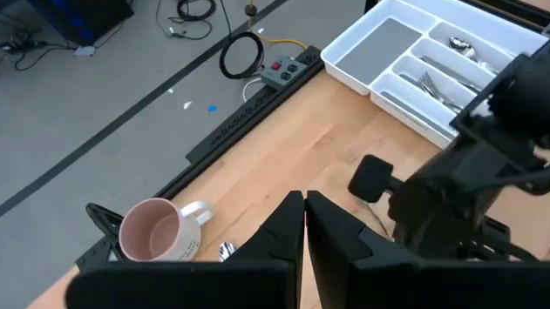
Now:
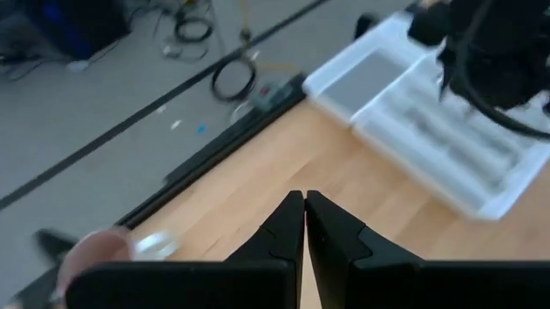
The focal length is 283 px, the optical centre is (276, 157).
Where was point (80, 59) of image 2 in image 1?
[86, 45]
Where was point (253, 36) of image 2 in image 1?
[258, 11]
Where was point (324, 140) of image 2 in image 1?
[341, 110]
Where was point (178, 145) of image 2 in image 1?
[190, 125]
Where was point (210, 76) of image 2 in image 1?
[218, 54]
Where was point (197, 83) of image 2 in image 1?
[205, 62]
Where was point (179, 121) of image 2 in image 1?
[190, 102]
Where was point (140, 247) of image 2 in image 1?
[182, 213]
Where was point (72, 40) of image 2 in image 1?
[77, 25]
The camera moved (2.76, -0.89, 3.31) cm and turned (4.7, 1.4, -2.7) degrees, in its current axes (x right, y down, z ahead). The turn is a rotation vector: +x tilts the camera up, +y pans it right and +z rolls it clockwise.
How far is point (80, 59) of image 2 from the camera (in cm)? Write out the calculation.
In image 1: (86, 45)
Lens distortion: small
Without the rotation = (86, 45) rotated by (-4.7, -1.4, 2.7) degrees = (87, 61)
Shift in x = 87 - 80 = 7 px, too small to triangulate
Estimated depth ~ 203.0 cm
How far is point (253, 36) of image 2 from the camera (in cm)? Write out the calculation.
In image 1: (258, 11)
Lens distortion: small
Without the rotation = (258, 11) rotated by (-4.7, -1.4, 2.7) degrees = (258, 38)
Shift in x = 258 - 253 = 5 px, too small to triangulate
Estimated depth ~ 201.2 cm
